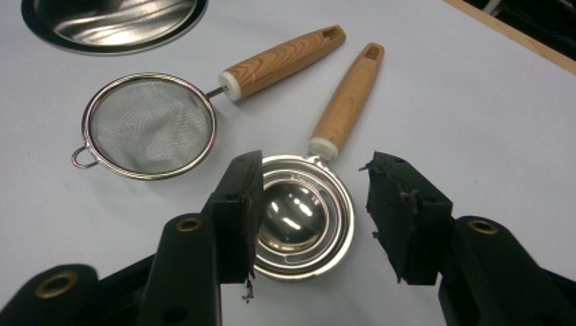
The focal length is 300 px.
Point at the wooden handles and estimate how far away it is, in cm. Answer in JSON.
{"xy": [283, 60], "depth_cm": 20.8}
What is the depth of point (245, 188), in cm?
8.1
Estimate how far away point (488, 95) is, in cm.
24.2
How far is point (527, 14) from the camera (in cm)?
144.3
